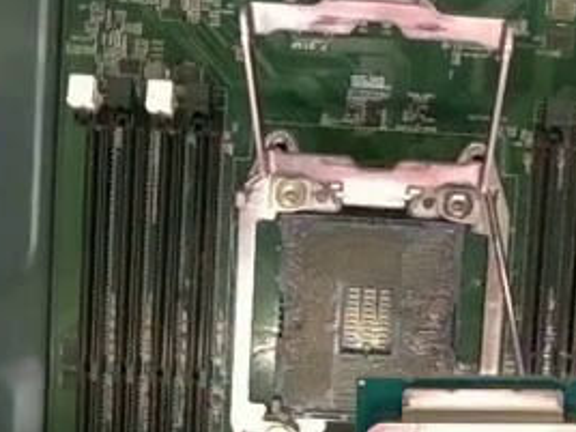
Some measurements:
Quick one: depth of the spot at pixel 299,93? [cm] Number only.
24.5

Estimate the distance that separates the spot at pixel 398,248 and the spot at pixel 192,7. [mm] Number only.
90

